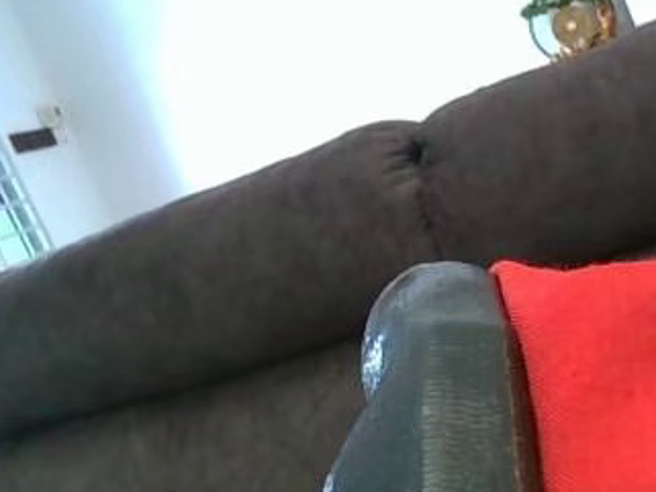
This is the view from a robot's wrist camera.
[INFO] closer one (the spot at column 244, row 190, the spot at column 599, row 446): the spot at column 599, row 446
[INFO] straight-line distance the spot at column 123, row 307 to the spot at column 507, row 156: 18.3 in
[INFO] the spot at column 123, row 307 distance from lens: 38.3 in
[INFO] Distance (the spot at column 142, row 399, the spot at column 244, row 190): 10.8 in
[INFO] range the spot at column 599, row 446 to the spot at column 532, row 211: 30.2 in
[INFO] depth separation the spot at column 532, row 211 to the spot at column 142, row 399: 7.9 in
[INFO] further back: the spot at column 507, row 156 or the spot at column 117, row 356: the spot at column 117, row 356
